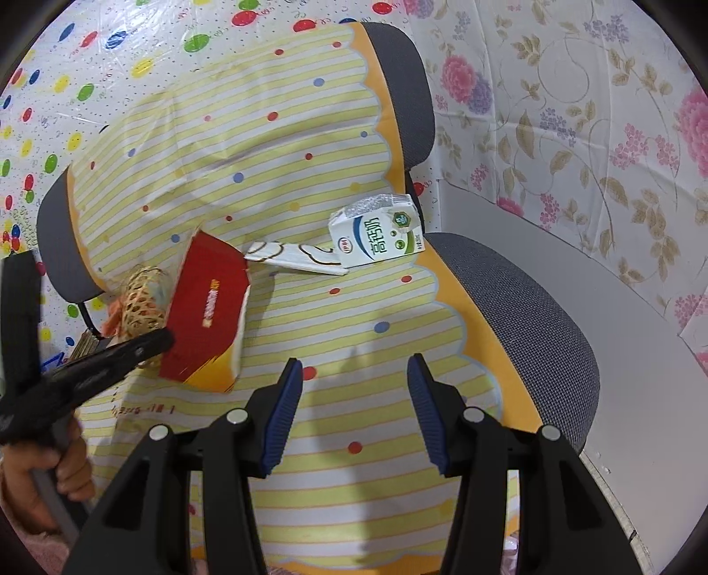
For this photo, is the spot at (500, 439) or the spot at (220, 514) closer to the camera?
the spot at (220, 514)
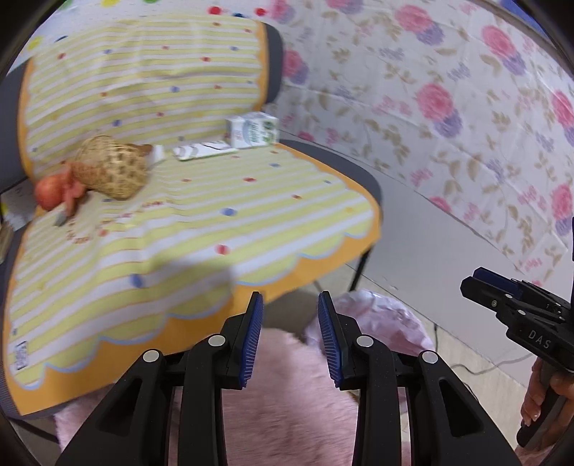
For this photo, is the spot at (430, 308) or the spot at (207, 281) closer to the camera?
the spot at (207, 281)
